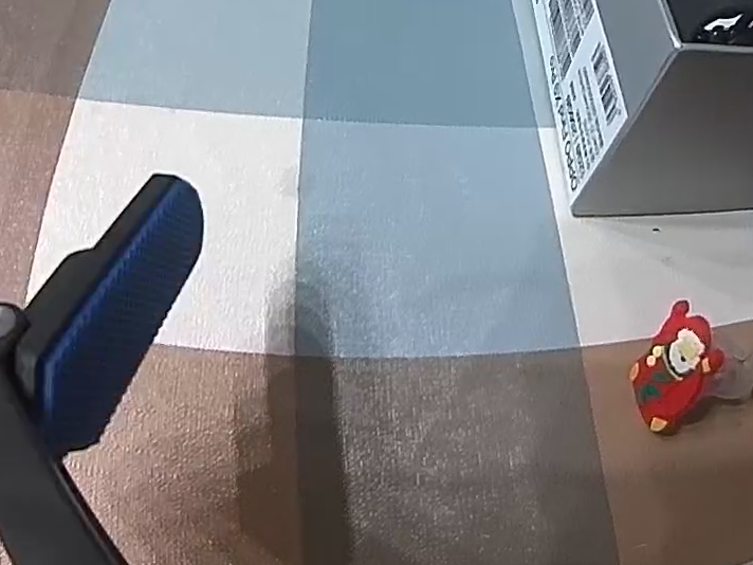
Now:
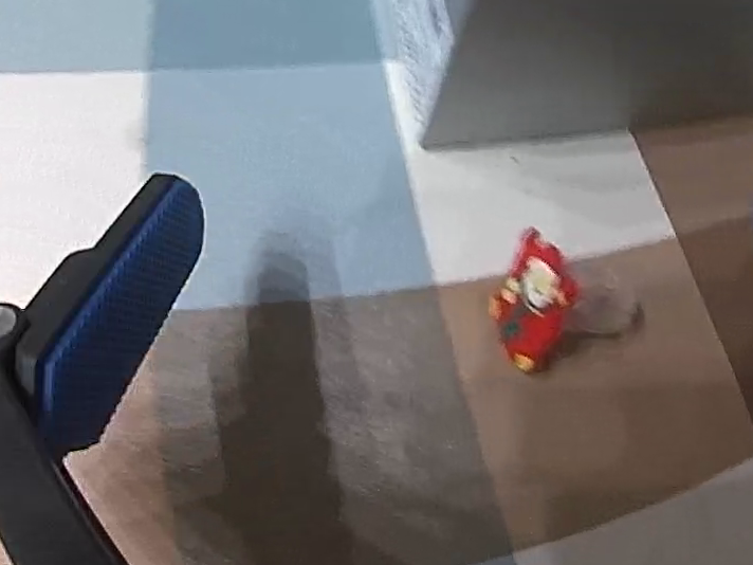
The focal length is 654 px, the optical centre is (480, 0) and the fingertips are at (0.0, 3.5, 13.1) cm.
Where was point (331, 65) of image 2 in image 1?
[485, 127]
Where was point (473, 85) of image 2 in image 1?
[636, 160]
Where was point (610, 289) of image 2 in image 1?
[740, 359]
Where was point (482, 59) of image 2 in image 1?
[650, 137]
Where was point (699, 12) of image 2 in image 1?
out of view
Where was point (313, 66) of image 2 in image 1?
[467, 127]
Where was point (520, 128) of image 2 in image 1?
[668, 202]
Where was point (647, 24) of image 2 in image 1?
out of view
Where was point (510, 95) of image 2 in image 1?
[667, 172]
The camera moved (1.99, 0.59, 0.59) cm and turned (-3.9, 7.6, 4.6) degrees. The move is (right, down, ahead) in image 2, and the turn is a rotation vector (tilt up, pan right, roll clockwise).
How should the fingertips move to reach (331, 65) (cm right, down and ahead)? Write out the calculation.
In image 1: (485, 127)
Lens distortion: small
Corrected for the turn = (485, 127) rotated by (3.9, -7.6, -4.6) degrees = (407, 85)
Disparity in x = 407 - 331 = 76 px
Pixels from centre = 407 - 480 = -73 px
Depth = (focal length * move right - pixels from centre * move ahead) / disparity = (654 * 1.99 - (-73) * 0.59) / 76 = (1301.46 - (-43.07)) / 76 = 1344.53 / 76 = 17.7 cm
Right of the camera = (x - centre x) * depth / focal length = (331 - 480) * 17.7 / 654 = -4.0 cm
Down from the camera = (y - centre y) * depth / focal length = (65 - 0) * 17.7 / 654 = 1.8 cm
From the fingertips = (right, down, depth) - fingertips = (-4.0, 1.8, 17.7) - (0.0, 3.5, 13.1) = (-4.0, -1.7, 4.6) cm
If I closed now, would that point be between the fingertips? no
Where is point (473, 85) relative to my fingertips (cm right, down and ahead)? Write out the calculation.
In image 1: (636, 160)
Lens distortion: too large to triangulate
Depth ~ 14.0 cm
Right of the camera = (x - centre x) * depth / focal length = (473 - 480) * 14.0 / 654 = -0.1 cm
Down from the camera = (y - centre y) * depth / focal length = (85 - 0) * 14.0 / 654 = 1.8 cm
From the fingertips = (right, down, depth) - fingertips = (-0.1, 1.8, 14.0) - (0.0, 3.5, 13.1) = (-0.1, -1.7, 0.9) cm
If I closed now, would that point be between the fingertips? maybe
